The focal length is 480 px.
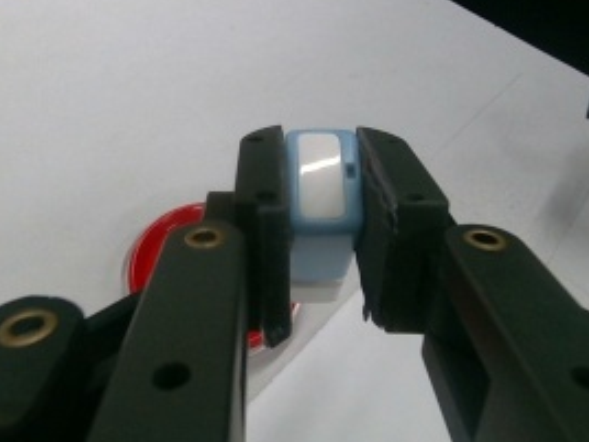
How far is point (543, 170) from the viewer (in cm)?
33.1

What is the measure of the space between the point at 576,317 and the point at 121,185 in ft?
0.729

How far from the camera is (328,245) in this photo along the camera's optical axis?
0.339 ft

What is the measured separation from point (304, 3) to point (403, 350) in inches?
12.02

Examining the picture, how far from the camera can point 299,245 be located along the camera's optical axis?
10.3cm

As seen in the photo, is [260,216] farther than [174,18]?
No

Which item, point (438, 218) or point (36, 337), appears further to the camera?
point (438, 218)

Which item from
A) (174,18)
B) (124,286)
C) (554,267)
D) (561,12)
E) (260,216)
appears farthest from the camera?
(561,12)

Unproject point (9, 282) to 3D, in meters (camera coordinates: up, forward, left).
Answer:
(-0.026, 0.200, 0.121)

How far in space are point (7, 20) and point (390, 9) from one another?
306 millimetres

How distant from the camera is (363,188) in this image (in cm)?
10.2

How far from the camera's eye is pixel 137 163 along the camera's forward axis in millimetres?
254

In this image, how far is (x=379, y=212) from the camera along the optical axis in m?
0.091

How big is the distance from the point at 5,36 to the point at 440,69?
0.312m

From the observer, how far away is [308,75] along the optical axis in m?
0.338

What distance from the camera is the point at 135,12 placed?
1.109 feet

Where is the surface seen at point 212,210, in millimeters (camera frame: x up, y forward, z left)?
(2, 93, 16)

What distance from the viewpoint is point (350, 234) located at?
0.331 feet

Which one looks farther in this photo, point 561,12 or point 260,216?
point 561,12

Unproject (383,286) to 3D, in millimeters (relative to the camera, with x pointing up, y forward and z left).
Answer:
(-12, 89, -16)

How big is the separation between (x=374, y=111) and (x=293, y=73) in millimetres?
63

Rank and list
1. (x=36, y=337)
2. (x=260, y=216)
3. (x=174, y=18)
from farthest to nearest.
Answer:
1. (x=174, y=18)
2. (x=260, y=216)
3. (x=36, y=337)
